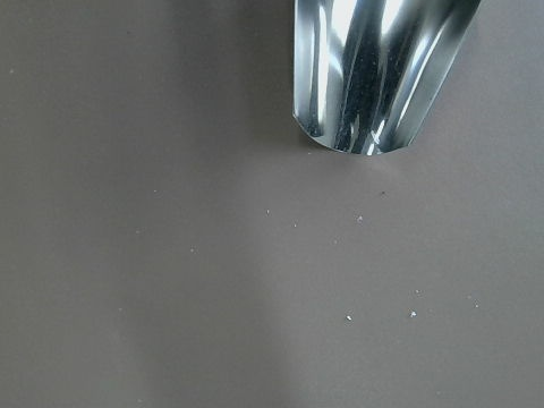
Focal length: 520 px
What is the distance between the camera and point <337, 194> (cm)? about 31.9 cm
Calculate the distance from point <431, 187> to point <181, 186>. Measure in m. about 0.152 m
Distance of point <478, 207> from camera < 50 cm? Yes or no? yes
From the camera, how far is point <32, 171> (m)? about 0.333 m
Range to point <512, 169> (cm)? about 30.9 cm
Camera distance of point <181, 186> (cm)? about 32.6 cm
